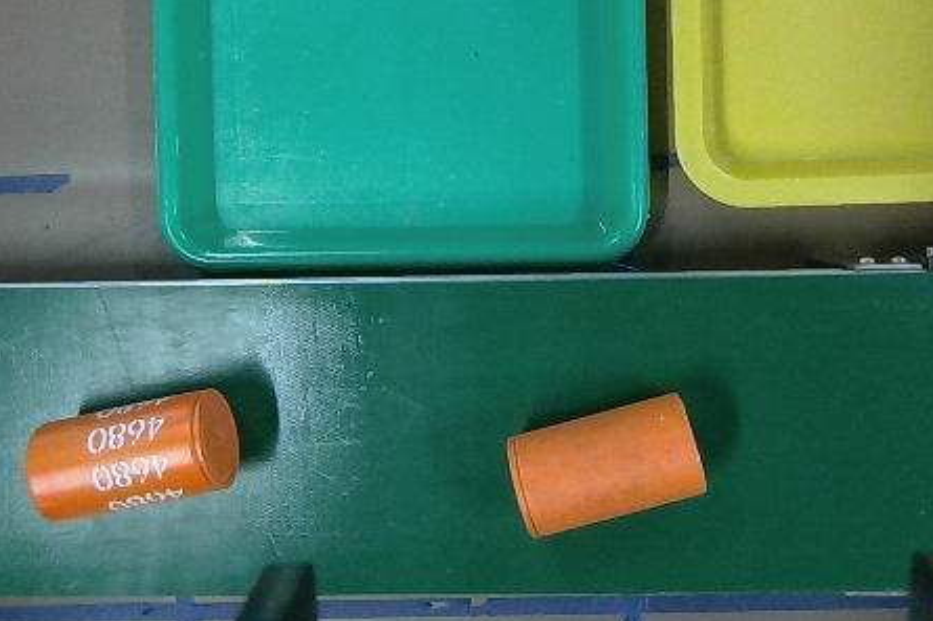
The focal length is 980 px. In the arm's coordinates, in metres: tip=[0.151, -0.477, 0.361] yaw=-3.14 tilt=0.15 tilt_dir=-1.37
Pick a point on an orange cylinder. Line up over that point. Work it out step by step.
Orange cylinder: at (621, 460)
Going straight down, the gripper lands at: (583, 374)
Offset right in the picture ~ 0.016 m
Offset up in the picture ~ -0.036 m
Picture right, in the arm's axes = (cos(yaw), sin(yaw)) = (cos(-3.14), sin(-3.14)) = (-1.000, -0.002)
Picture up, in the arm's axes = (-sin(yaw), cos(yaw)) = (0.002, -1.000)
Move = offset right * picture right + offset up * picture up = 0.016 * (-1.000, -0.002) + (-0.036) * (0.002, -1.000) = (-0.016, 0.036) m
Target = tip + move = (0.151, -0.477) + (-0.016, 0.036) = (0.135, -0.441) m
Distance to move = sqrt((-0.016)**2 + 0.036**2) = 0.039 m
Lined up to begin with (within 0.02 m)? 0.039 >= 0.02, so no
